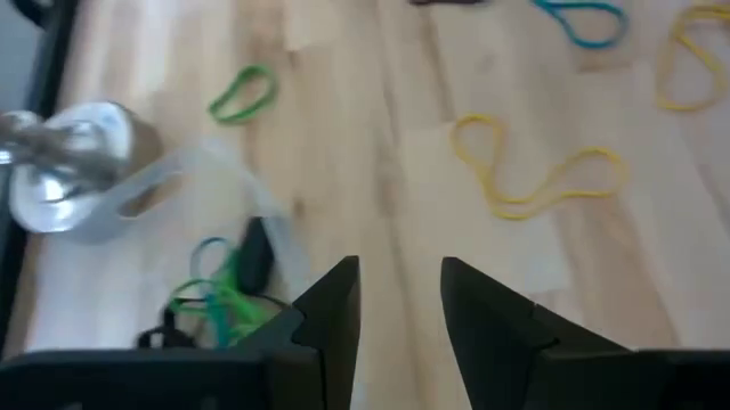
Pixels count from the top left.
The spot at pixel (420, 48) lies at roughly 0.299m from the camera.
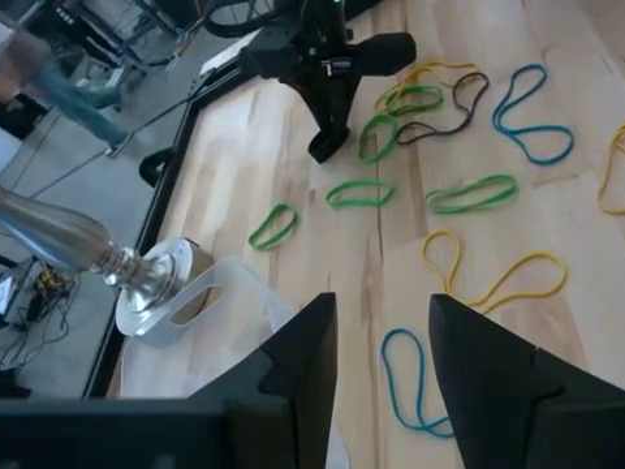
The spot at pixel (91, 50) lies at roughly 4.257m from the camera.
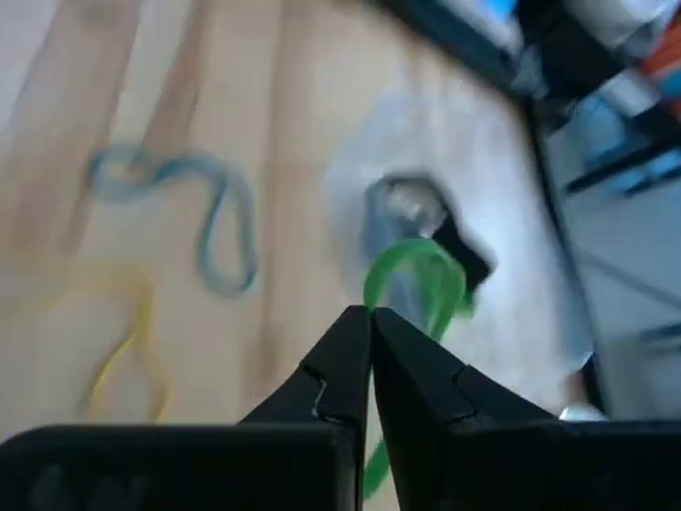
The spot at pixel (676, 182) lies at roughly 3.949m from the camera.
